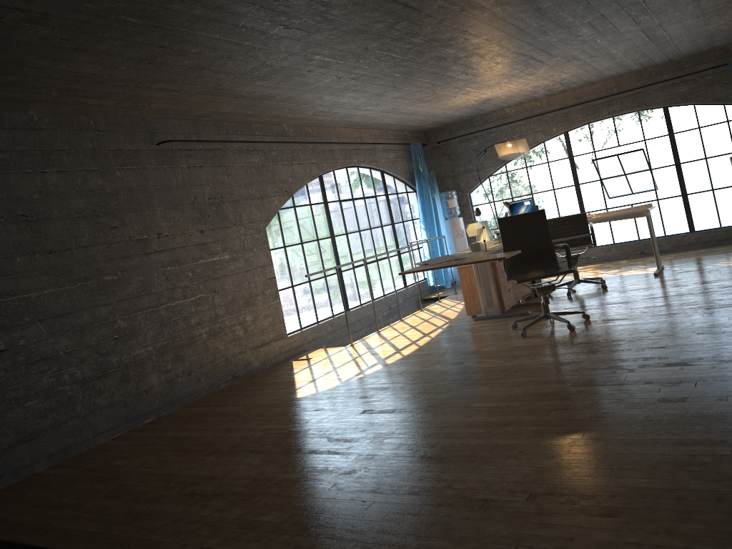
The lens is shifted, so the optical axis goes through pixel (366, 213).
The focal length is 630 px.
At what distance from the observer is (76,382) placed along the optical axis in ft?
15.1

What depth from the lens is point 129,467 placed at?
394cm

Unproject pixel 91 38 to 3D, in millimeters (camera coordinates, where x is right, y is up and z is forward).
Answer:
(-1534, 976, 3521)

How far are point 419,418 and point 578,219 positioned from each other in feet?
12.7

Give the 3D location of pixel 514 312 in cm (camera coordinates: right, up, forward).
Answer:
(154, -103, 657)

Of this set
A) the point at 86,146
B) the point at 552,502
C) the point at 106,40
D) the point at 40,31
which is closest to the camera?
the point at 552,502

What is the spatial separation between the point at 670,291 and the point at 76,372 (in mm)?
5204

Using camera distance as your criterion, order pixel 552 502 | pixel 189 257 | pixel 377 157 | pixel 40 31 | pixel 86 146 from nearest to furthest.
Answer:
pixel 552 502 → pixel 40 31 → pixel 86 146 → pixel 189 257 → pixel 377 157

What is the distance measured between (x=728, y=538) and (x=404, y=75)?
4724 mm

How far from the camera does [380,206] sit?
3889 centimetres

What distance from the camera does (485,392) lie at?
398 cm

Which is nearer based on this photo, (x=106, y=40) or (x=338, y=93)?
(x=106, y=40)

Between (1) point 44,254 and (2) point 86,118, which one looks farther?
(2) point 86,118

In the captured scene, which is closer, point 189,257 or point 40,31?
point 40,31

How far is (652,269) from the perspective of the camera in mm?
7467

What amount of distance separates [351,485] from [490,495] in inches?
27.9

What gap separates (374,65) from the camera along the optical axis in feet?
17.7

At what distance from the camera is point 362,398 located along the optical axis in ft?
14.5

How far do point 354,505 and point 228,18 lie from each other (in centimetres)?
267

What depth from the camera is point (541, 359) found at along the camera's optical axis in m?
4.50

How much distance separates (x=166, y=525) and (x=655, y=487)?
2138mm

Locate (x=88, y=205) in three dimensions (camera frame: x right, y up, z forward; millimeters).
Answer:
(-2179, 60, 4951)

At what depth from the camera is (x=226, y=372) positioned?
5838 millimetres
